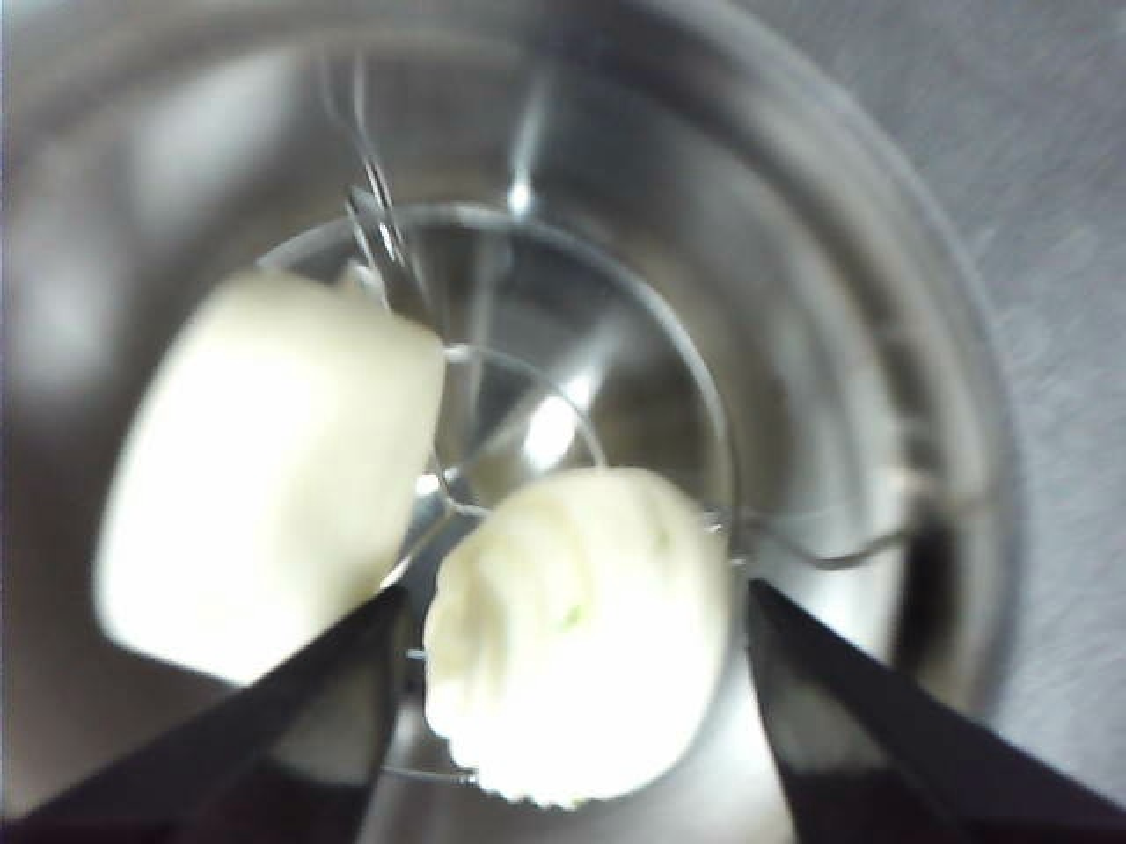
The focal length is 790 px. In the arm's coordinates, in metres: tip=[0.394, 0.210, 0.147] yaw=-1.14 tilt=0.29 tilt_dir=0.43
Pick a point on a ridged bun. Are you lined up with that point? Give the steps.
Ridged bun: at (581, 633)
Where the gripper would land: (583, 609)
Error right in the picture: about 0.000 m
Error up in the picture: about -0.001 m
Picture right, in the arm's axes = (cos(yaw), sin(yaw)) = (cos(-1.14), sin(-1.14)) = (0.418, -0.909)
Picture up, in the arm's axes = (-sin(yaw), cos(yaw)) = (0.909, 0.418)
Move = error right * picture right + error up * picture up = 0.000 * (0.418, -0.909) + (-0.001) * (0.909, 0.418) = (-0.001, 0.000) m
Target = tip + move = (0.394, 0.210) + (-0.001, 0.000) = (0.393, 0.210) m
Length of the move = sqrt((-0.001)^2 + 0.000^2) = 0.001 m
Lined up (within 0.02 m)? 0.001 < 0.02, so yes
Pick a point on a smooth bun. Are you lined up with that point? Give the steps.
Smooth bun: at (266, 475)
Where the gripper would land: (583, 609)
Error right in the picture: about -0.044 m
Error up in the picture: about 0.022 m
Picture right, in the arm's axes = (cos(yaw), sin(yaw)) = (cos(-1.14), sin(-1.14)) = (0.418, -0.909)
Picture up, in the arm's axes = (-sin(yaw), cos(yaw)) = (0.909, 0.418)
Move = error right * picture right + error up * picture up = -0.044 * (0.418, -0.909) + 0.022 * (0.909, 0.418) = (0.002, 0.049) m
Target = tip + move = (0.394, 0.210) + (0.002, 0.049) = (0.396, 0.259) m
Length of the move = sqrt(0.002^2 + 0.049^2) = 0.049 m
Lined up (within 0.02 m)? 0.049 >= 0.02, so no
